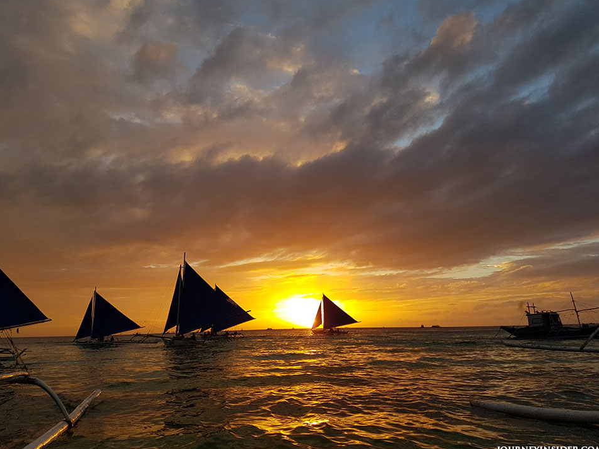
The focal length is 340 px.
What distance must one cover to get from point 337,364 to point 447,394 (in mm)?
15031

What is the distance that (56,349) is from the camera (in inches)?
2895

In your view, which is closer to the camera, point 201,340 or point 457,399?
point 457,399

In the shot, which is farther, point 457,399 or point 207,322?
point 207,322

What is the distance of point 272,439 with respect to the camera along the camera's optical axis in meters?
9.31

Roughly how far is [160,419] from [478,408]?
11317mm

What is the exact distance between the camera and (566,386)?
16551 millimetres

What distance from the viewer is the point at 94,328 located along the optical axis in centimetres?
6758

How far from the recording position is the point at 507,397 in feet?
46.3

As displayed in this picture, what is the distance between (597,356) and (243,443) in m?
38.4

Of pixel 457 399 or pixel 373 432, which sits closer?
pixel 373 432

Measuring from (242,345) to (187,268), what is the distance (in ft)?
68.7

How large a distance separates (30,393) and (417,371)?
23.4 meters

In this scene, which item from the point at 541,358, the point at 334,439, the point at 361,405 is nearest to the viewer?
the point at 334,439

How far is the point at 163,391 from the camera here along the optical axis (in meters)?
17.1

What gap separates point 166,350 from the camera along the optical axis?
52.0 m

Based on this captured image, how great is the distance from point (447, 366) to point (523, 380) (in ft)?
25.2

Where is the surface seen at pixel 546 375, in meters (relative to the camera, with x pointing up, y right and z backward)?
(-9.01, 14.62, -20.13)

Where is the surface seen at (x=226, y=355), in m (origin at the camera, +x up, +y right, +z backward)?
(-16.61, -9.24, -42.07)

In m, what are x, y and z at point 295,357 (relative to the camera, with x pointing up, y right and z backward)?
(-15.13, -0.53, -37.75)

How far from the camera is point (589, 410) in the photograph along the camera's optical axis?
10.7 meters

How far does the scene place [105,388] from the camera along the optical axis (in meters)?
18.3

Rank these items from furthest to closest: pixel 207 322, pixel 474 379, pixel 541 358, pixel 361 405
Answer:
pixel 207 322 → pixel 541 358 → pixel 474 379 → pixel 361 405
